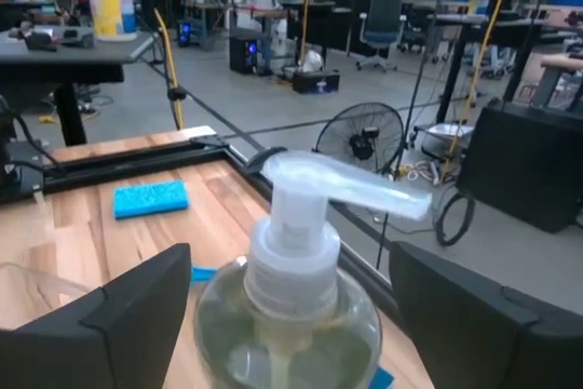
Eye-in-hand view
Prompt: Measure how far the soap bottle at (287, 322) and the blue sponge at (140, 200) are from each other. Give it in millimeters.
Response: About 453 millimeters

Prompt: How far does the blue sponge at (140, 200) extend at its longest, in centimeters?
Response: About 10.4 centimeters

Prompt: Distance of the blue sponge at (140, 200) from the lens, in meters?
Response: About 0.508 meters

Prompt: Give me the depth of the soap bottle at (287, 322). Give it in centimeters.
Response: About 9.2 centimeters

